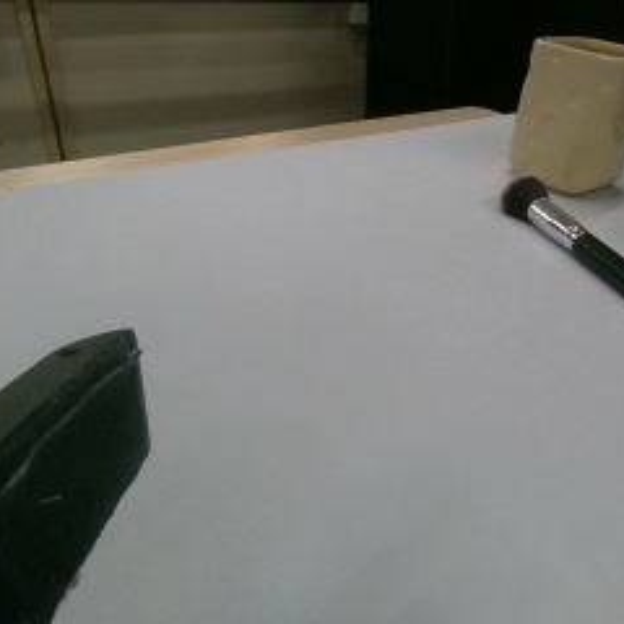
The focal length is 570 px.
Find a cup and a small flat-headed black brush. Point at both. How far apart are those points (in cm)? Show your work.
Cup: pixel (588, 89), depth ≈ 42.0 cm
Small flat-headed black brush: pixel (529, 206), depth ≈ 40.7 cm
Difference in the image plane ≈ 10.3 cm
Depth difference = 42.0 − 40.7 = 1.3 cm
Distance = √(difference in the image plane² + depth difference²) = √(10.3² + 1.3²) = 10.4 cm
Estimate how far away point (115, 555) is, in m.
0.18
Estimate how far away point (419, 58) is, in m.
1.38
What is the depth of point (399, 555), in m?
0.19
